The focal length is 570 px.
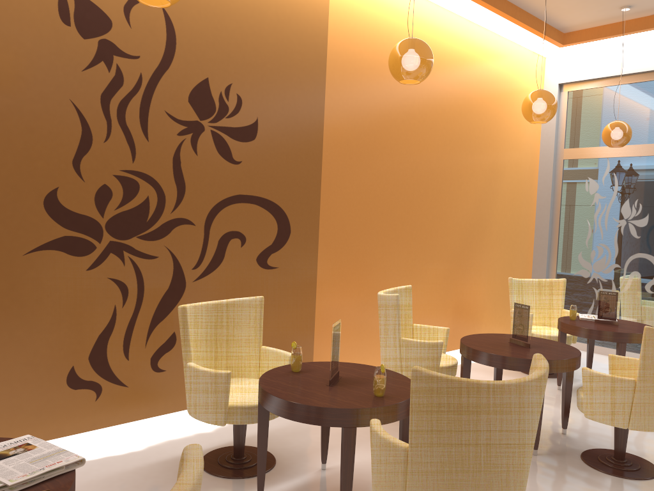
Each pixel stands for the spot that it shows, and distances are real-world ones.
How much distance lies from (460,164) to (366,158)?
1.57m

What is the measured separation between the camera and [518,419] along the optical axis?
2.23m

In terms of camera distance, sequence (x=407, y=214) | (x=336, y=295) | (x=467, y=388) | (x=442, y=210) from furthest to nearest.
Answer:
(x=442, y=210) > (x=407, y=214) > (x=336, y=295) > (x=467, y=388)

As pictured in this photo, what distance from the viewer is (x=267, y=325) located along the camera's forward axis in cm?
472

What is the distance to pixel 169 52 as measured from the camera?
3.96m

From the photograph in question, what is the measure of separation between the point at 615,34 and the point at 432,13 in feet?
7.72

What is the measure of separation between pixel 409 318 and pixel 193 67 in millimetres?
2728

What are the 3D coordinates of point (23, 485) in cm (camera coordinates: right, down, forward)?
(-97, 77, 181)

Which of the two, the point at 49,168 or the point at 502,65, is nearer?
the point at 49,168

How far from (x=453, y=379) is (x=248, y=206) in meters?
2.72

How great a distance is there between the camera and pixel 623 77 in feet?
23.0

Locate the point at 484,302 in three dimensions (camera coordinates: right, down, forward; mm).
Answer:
(1951, 701, 7020)

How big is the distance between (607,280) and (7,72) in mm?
6814

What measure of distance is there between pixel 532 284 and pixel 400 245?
1803 millimetres

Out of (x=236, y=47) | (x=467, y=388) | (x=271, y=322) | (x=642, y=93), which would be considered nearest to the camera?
(x=467, y=388)

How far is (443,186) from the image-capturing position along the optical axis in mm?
6273

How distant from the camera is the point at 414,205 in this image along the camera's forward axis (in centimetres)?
594

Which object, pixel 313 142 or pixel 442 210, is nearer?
pixel 313 142

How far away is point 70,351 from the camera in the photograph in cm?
363

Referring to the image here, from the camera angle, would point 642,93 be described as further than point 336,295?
Yes

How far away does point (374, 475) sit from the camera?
250cm

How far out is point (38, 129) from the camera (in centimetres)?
342

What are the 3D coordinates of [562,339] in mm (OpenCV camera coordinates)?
(2299, 912, 5518)
